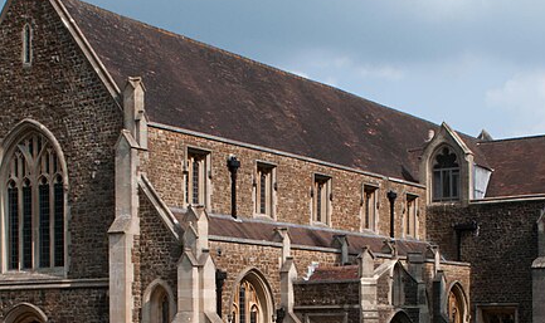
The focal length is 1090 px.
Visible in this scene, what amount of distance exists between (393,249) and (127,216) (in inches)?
361

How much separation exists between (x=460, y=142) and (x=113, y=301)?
62.2 feet

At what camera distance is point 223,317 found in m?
30.2

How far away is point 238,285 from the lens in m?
31.1

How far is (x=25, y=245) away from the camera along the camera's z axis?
32862 millimetres

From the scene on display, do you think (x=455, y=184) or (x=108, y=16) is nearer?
(x=108, y=16)

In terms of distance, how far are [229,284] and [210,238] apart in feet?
5.38

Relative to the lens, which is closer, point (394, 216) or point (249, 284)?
point (249, 284)

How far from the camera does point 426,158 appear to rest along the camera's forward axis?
44.8 m

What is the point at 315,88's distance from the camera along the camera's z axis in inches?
1724

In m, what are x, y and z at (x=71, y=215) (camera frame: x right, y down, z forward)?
(-5.75, 1.55, 31.67)

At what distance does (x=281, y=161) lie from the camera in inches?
1410

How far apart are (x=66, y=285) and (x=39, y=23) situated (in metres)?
7.90

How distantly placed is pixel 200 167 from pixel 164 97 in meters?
2.38

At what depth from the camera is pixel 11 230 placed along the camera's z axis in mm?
33244

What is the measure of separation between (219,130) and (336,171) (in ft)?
20.8

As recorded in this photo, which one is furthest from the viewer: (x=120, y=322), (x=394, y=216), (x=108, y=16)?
(x=394, y=216)

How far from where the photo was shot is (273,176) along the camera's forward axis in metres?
35.4

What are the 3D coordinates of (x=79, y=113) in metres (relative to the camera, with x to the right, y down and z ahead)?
(-5.50, -1.37, 31.75)

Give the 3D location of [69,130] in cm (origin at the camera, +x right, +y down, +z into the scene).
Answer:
(-582, -90, 3195)

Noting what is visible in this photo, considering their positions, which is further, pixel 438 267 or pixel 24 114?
pixel 438 267

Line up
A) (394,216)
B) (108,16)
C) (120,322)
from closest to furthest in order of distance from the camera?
(120,322) → (108,16) → (394,216)

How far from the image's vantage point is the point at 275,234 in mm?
33124
